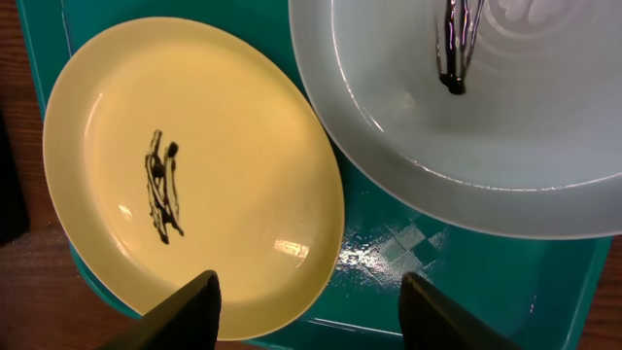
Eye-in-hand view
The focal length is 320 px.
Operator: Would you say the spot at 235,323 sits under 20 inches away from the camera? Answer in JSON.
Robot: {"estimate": true}
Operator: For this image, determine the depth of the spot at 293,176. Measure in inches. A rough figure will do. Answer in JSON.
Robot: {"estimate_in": 7}
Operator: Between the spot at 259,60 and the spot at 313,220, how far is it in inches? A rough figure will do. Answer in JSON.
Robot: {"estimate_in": 3}
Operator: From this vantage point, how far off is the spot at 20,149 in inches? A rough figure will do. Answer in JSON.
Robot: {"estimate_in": 9}
